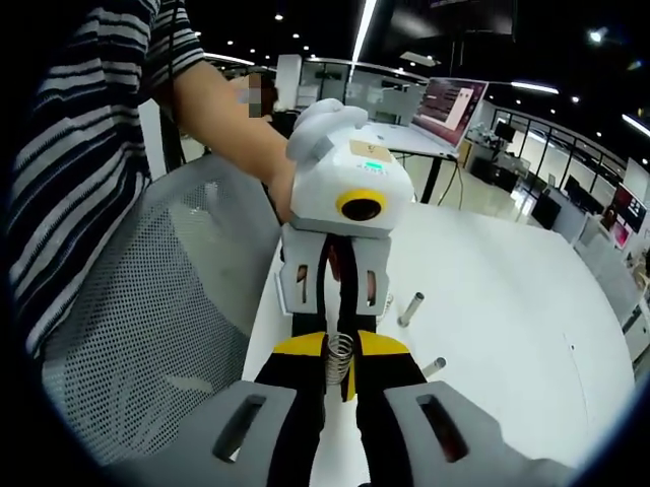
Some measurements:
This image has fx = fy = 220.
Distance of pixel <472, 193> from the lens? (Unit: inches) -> Pixel <472, 193> sits about 119.1 inches away.
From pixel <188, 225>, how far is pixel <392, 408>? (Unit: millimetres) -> It's about 258 millimetres.
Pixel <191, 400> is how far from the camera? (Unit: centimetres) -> Close to 14.2 centimetres.
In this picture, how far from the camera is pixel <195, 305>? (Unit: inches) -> I'd estimate 7.8 inches.
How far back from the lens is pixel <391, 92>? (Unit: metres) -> It's 4.231 metres away.
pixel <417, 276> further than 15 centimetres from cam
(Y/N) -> Y.
